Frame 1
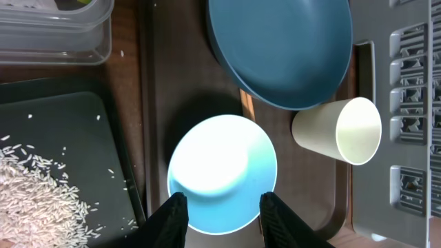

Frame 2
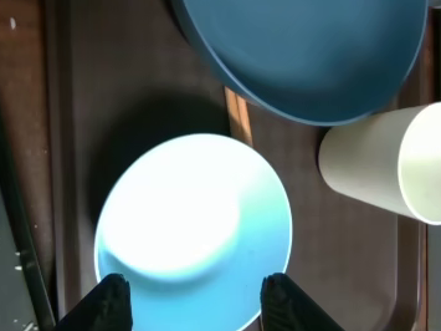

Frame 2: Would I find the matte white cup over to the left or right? right
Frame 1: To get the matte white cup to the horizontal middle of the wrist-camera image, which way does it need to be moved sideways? left
